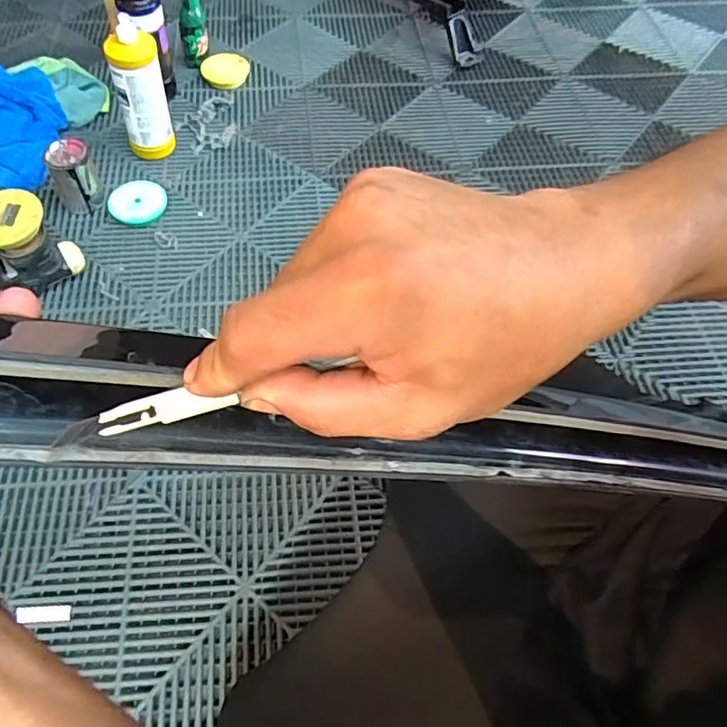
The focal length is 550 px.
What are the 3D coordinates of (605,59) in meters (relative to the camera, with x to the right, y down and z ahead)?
(0.512, -0.656, 1.245)

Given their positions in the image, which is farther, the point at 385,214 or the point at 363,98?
the point at 363,98

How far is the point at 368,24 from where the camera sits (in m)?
1.261

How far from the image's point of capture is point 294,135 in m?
1.050

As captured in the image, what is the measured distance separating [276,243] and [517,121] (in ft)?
1.854

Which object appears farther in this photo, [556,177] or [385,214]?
[556,177]

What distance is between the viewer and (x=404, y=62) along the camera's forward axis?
3.926 ft

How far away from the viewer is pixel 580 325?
0.182m

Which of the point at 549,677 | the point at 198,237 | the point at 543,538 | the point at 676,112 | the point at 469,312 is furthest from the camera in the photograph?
the point at 676,112

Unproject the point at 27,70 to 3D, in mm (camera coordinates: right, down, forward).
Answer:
(-642, -563, 975)

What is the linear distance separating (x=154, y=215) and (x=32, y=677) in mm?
854

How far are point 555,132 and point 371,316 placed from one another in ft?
3.670

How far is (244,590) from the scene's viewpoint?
25.55 inches

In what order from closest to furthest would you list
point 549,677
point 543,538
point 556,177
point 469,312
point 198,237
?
point 469,312, point 549,677, point 543,538, point 198,237, point 556,177

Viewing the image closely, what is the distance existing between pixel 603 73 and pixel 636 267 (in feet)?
4.102

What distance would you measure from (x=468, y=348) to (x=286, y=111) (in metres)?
1.066

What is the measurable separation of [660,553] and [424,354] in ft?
1.087

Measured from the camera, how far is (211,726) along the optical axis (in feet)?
1.911

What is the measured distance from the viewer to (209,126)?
1037 mm

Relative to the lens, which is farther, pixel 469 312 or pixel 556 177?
pixel 556 177

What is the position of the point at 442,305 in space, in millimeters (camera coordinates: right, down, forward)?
(21, -16, 155)

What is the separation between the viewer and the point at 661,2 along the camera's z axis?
1367mm

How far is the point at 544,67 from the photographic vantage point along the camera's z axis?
1.214 m
